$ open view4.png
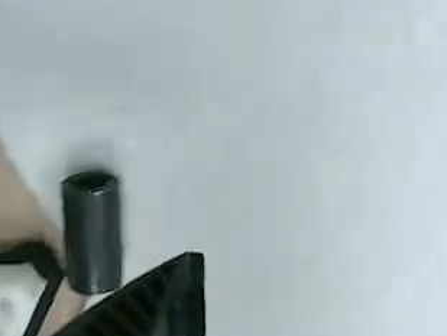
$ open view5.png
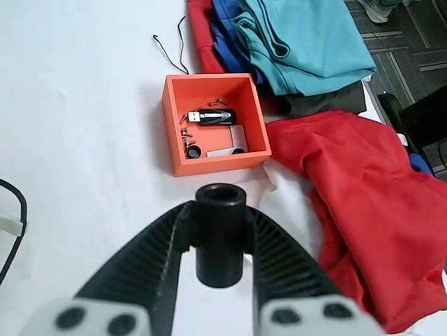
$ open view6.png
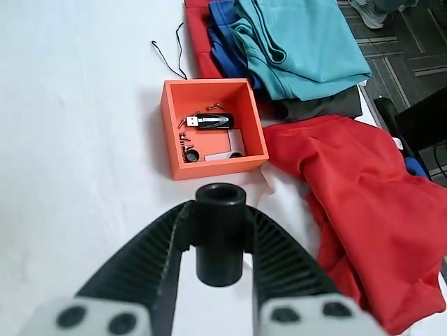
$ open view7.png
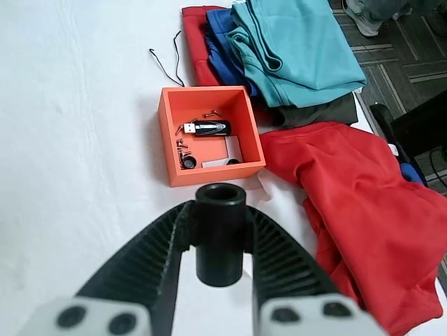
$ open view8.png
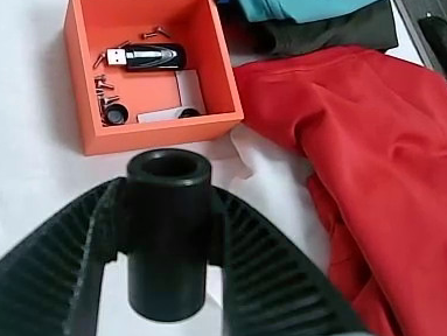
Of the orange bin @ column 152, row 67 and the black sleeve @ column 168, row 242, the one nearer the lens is the black sleeve.
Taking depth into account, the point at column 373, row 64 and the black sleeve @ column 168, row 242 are 34 cm apart.
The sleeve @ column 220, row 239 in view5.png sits 13 cm from the camera.
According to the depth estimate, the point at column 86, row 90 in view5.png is 36 cm from the camera.
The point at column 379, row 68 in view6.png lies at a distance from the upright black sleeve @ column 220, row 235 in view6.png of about 167 cm.
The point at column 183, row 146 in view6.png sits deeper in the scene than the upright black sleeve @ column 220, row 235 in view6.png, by 23 cm.
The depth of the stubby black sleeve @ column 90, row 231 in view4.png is 19 cm.
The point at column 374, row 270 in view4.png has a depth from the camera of 21 cm.
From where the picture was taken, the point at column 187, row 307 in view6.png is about 32 cm away.
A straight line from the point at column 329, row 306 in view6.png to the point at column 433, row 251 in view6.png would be 29 cm long.
